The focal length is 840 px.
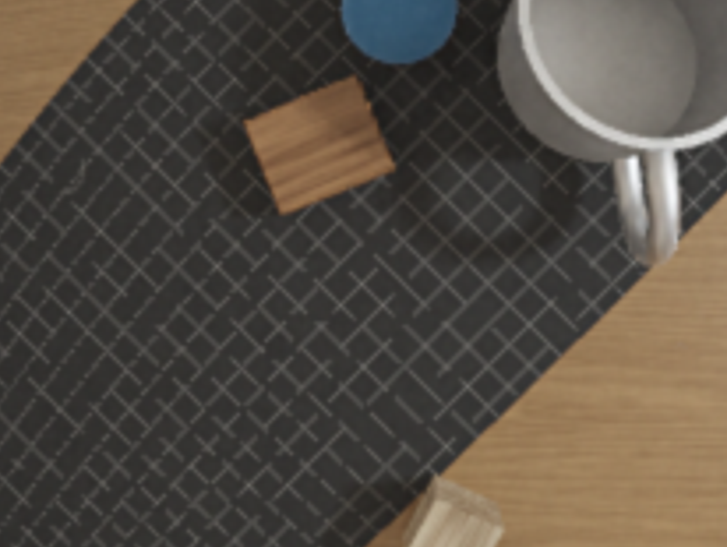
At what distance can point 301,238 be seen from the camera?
314mm

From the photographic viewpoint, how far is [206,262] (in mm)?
318

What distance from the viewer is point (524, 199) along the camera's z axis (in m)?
0.307

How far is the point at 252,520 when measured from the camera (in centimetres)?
32.5

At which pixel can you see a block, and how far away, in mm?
(319,146), 293 mm

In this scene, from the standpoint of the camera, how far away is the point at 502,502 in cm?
31.7

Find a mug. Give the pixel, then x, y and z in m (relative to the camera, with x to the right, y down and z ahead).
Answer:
(637, 47), at (0.099, -0.086, 0.295)

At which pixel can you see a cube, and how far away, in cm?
(453, 534), 29.1 cm

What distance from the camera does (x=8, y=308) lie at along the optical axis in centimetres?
32.6

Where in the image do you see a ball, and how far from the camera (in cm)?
(400, 8), 26.7 cm

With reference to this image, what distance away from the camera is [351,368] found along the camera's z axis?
1.040 feet

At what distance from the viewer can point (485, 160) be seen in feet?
1.007
